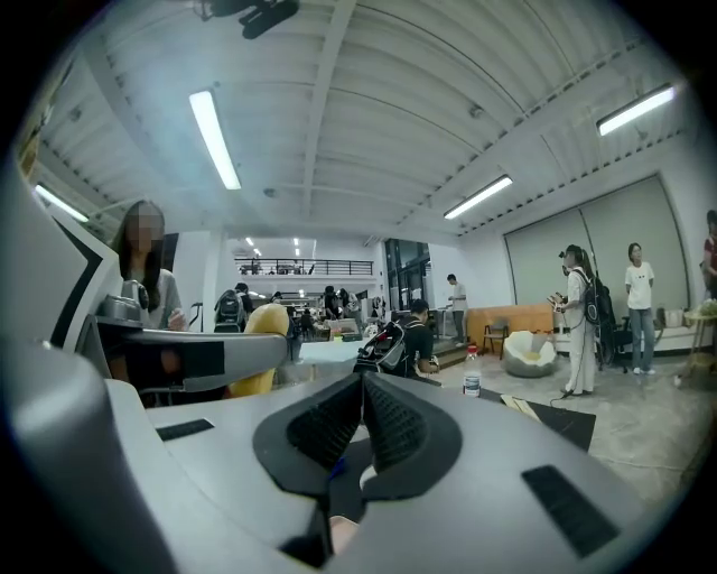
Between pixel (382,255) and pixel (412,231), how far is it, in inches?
80.7 inches
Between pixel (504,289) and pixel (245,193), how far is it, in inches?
215.9 inches
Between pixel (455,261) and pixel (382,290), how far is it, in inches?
101.0 inches
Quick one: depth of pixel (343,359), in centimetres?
164.2 centimetres
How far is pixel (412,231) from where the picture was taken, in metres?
3.838 metres
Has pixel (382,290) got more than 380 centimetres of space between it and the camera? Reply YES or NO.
YES
